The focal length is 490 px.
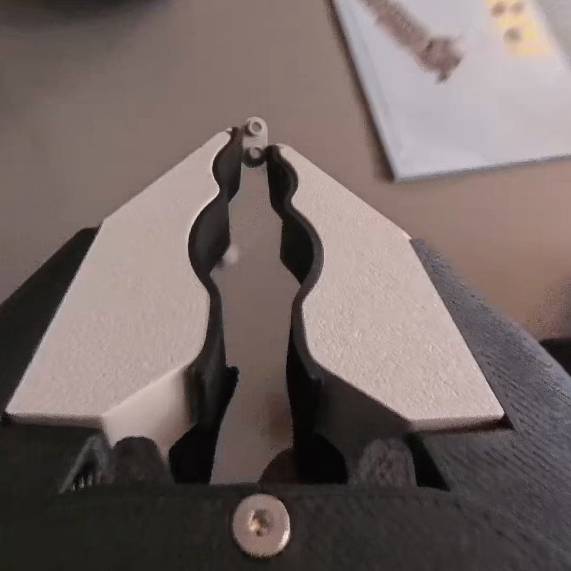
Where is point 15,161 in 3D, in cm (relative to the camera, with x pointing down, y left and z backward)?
(-5.8, 12.6, -21.7)

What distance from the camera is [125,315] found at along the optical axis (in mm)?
80

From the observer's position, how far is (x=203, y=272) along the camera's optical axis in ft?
0.347

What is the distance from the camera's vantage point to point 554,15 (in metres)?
0.286

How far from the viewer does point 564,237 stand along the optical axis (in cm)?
24.7

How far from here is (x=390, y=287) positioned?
0.088 meters

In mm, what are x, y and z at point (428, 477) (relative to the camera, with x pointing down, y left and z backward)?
(23, -18, -68)

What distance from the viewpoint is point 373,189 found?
0.239 meters

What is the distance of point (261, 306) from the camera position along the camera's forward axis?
21.8 centimetres

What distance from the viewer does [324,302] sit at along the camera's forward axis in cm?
8.4

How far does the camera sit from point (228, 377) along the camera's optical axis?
0.208 metres
